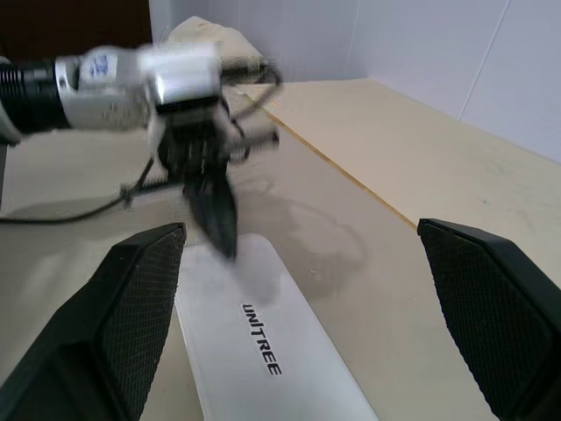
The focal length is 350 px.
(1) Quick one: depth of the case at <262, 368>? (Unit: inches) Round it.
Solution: The camera sees the case at <262, 368> at a depth of 9 inches.
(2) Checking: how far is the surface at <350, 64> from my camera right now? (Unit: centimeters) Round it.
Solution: From the viewpoint of this photo, the surface at <350, 64> is 88 centimeters away.
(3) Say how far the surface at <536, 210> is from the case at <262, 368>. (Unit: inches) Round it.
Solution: The distance of the surface at <536, 210> from the case at <262, 368> is about 16 inches.
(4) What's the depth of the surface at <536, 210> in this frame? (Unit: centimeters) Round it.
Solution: The surface at <536, 210> is at a depth of 43 centimeters.
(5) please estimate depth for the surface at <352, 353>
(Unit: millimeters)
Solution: The distance from the camera to the surface at <352, 353> is 235 millimeters.
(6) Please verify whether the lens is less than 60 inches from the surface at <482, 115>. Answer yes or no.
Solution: Yes.
